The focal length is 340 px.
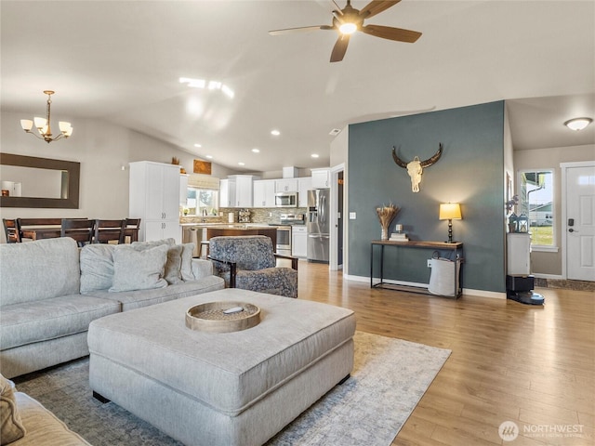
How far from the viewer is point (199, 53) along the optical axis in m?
3.91

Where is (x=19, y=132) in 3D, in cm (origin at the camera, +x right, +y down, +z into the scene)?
(-462, -150, 567)

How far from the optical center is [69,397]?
200cm

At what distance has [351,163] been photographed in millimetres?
5840

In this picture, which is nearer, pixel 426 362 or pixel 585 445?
pixel 585 445

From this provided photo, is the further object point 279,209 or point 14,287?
point 279,209

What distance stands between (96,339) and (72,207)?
5.42m

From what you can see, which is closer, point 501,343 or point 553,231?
point 501,343

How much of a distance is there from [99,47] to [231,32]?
154cm

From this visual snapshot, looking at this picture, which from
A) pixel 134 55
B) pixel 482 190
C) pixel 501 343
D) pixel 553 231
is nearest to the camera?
pixel 501 343

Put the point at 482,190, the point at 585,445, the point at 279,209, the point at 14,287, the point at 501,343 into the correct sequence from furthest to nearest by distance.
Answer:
the point at 279,209, the point at 482,190, the point at 501,343, the point at 14,287, the point at 585,445

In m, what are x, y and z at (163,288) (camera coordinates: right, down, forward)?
(-1.18, 0.58, 3.00)

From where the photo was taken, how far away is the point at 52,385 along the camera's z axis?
2.14m

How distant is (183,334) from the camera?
175cm

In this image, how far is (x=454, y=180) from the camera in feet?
16.0

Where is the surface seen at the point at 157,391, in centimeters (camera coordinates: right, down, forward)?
(-66, 80, 162)

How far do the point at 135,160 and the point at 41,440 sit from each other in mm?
7223

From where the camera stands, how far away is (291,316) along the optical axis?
6.71 ft

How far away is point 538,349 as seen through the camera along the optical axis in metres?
2.80

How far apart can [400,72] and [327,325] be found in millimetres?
3348

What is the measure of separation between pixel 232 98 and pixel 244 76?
82 cm

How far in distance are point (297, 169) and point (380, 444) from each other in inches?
313

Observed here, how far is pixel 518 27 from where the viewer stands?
3121 mm
